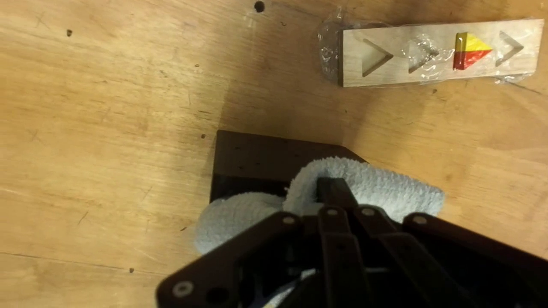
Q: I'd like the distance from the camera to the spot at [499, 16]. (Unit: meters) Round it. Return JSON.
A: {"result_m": 0.33}
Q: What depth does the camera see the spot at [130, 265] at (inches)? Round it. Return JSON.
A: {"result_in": 13}
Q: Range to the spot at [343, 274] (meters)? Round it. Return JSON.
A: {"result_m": 0.08}
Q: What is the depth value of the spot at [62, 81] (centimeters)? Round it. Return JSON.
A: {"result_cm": 28}
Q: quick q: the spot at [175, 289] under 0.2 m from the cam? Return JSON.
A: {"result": true}
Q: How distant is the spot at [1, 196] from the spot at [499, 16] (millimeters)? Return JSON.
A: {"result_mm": 529}
